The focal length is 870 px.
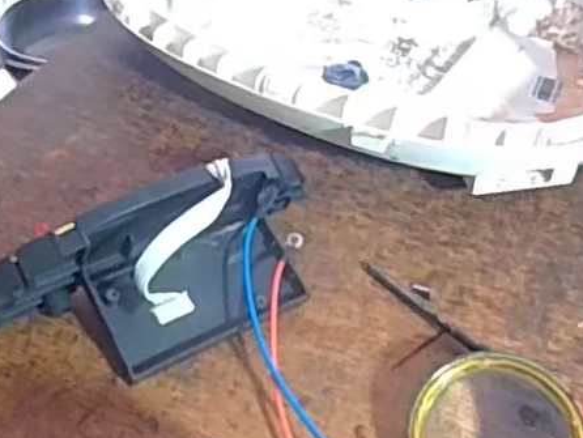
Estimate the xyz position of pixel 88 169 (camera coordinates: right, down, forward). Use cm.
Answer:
(-11.3, -2.7, 47.5)

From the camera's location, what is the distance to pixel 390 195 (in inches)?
18.85

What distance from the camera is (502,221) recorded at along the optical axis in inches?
18.55

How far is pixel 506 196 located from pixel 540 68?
4.28 inches

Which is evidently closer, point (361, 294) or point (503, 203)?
point (361, 294)

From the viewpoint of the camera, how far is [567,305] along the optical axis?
43.2 cm

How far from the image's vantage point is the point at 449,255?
0.45m

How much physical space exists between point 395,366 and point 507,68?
0.23m

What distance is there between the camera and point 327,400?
15.11 inches

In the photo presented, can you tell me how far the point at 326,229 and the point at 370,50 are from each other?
16.9 centimetres

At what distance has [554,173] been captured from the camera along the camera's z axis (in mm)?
466

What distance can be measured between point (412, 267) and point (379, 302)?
0.03 metres

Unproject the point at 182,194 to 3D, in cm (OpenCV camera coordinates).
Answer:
(-4.8, -1.1, 37.7)

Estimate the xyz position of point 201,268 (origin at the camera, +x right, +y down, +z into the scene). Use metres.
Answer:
(-0.042, 0.023, 0.409)

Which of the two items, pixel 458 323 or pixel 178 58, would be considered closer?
pixel 458 323

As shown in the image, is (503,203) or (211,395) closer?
(211,395)

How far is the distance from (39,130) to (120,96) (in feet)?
0.18

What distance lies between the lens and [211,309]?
404 mm

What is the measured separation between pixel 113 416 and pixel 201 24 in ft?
0.95

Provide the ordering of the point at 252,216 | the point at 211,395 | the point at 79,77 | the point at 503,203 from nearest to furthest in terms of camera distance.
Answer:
1. the point at 211,395
2. the point at 252,216
3. the point at 503,203
4. the point at 79,77

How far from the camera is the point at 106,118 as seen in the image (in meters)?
0.51

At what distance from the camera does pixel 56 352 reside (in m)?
0.39

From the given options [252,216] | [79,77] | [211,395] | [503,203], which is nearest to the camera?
[211,395]
